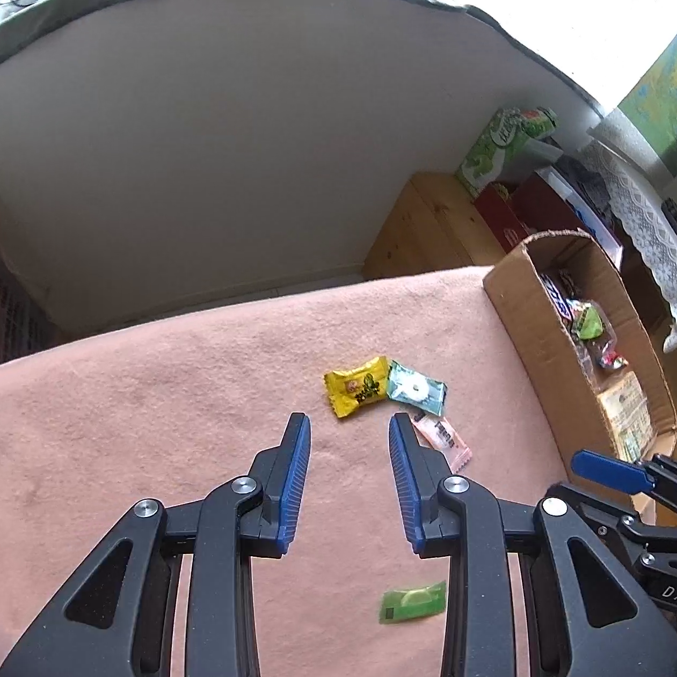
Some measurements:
Question: How much distance separates the camera from the yellow candy at <360, 386> (cm)? Roughly is fine.
Answer: 20 centimeters

Question: Hey, how wide's the small candy at <410, 386> (cm)? Roughly is fine.
Answer: 2 centimeters

Question: In this image, which is closer: the cardboard box at <518, 297> or the pink cloth?
Answer: The pink cloth

Question: How far does the camera sit from the small candy at <410, 386> (cm)? Roughly is fine.
Answer: 21 centimeters

